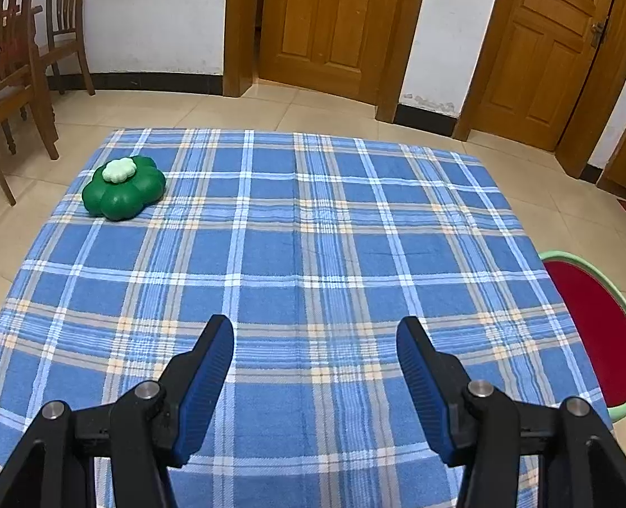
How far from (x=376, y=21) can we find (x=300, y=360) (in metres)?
1.91

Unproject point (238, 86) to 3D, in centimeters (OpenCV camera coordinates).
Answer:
(-43.3, -95.6, 178.7)

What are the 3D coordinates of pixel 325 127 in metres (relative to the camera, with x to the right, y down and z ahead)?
(0.063, -0.638, 1.659)

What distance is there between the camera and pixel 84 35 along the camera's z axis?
1.52 metres

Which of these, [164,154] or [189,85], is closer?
[164,154]

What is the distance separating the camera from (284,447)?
0.20 m

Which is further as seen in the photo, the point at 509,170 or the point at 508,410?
the point at 509,170

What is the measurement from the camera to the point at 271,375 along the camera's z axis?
0.23 metres

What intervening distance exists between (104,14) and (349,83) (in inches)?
63.65

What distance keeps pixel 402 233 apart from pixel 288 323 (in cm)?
15.7

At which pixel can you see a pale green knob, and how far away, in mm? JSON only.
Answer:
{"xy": [124, 188], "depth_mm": 310}

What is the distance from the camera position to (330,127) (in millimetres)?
1665

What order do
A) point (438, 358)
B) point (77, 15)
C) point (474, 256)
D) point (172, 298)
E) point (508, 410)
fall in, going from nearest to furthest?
point (508, 410), point (438, 358), point (172, 298), point (474, 256), point (77, 15)

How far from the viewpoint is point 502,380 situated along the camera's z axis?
0.24 meters

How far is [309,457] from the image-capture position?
0.640ft

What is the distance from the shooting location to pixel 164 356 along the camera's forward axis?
23.0cm

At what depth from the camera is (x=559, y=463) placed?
51mm

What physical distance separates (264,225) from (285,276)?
0.07 meters
